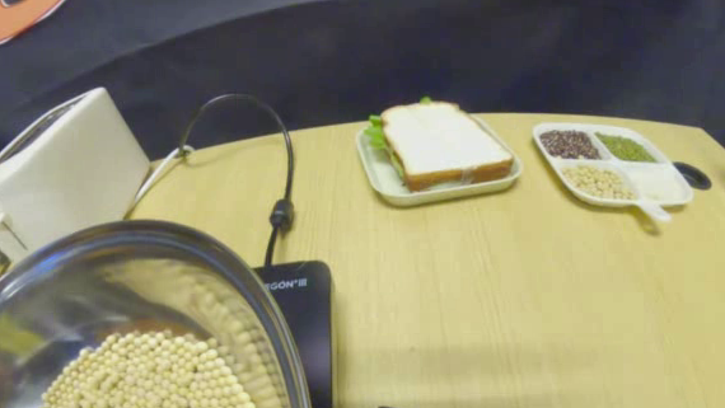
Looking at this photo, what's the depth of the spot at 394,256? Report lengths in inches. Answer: 13.1 in
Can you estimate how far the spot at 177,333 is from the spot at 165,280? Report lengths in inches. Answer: 1.5 in
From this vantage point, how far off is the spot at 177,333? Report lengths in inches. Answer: 7.8 in
